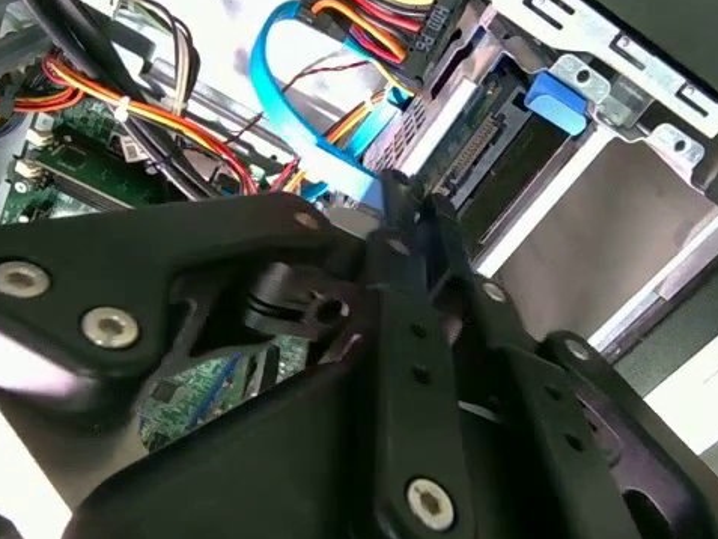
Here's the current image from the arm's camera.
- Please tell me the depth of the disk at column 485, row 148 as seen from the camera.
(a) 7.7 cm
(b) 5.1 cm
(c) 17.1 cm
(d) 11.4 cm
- c
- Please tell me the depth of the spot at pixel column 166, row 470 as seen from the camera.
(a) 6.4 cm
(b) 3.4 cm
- a
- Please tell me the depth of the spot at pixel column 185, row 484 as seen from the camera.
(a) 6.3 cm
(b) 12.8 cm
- a
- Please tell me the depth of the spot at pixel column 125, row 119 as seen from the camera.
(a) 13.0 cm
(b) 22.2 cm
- b
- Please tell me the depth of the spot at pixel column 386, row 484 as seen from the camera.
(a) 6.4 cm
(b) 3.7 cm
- a
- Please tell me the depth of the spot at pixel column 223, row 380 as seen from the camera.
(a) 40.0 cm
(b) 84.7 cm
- a
